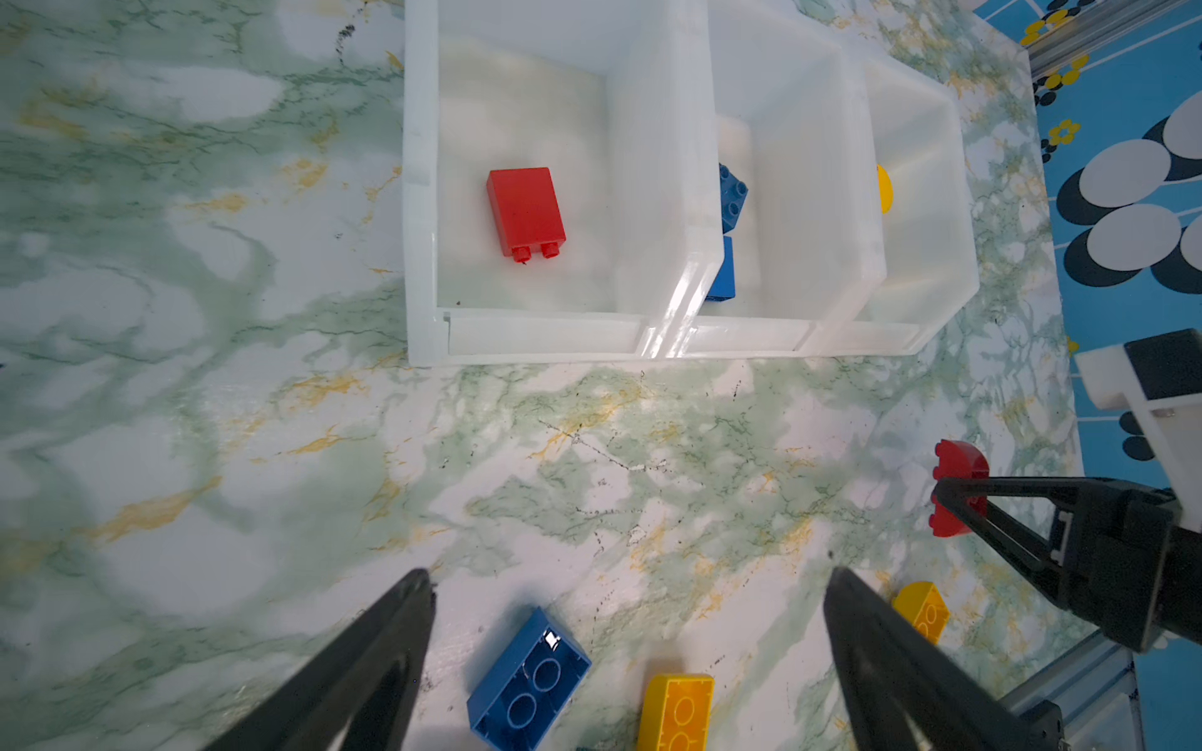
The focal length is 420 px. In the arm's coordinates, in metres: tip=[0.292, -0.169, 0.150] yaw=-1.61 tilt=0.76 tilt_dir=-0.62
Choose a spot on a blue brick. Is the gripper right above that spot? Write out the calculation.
Blue brick: pixel (523, 692)
Where the gripper would land: (498, 494)
Error right in the picture ≈ 0.009 m
Error up in the picture ≈ -0.079 m
Picture right, in the arm's axes = (cos(yaw), sin(yaw)) = (cos(-1.61), sin(-1.61)) = (-0.039, -0.999)
Picture up, in the arm's axes = (-sin(yaw), cos(yaw)) = (0.999, -0.039)
Move = error right × picture right + error up × picture up = 0.009 × (-0.039, -0.999) + (-0.079) × (0.999, -0.039) = (-0.079, -0.006) m
New position = tip + move = (0.292, -0.169) + (-0.079, -0.006) = (0.213, -0.175) m
Length of the move = √((-0.079)² + (-0.006)²) = 0.079 m
Lined up (within 0.02 m)? 0.079 ≥ 0.02, so no
